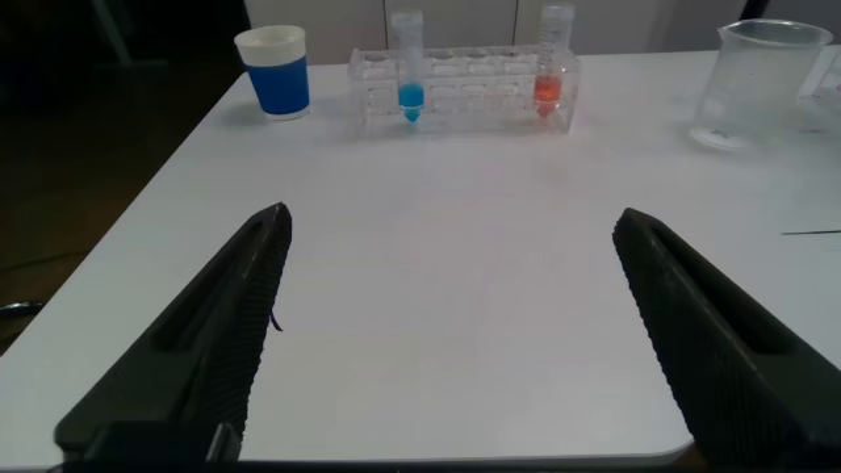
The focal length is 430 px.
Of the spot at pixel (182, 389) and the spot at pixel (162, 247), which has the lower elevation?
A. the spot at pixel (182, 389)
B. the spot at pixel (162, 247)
B
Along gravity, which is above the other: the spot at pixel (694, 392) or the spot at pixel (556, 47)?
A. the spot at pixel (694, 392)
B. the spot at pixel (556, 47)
A
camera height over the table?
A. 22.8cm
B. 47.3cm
A
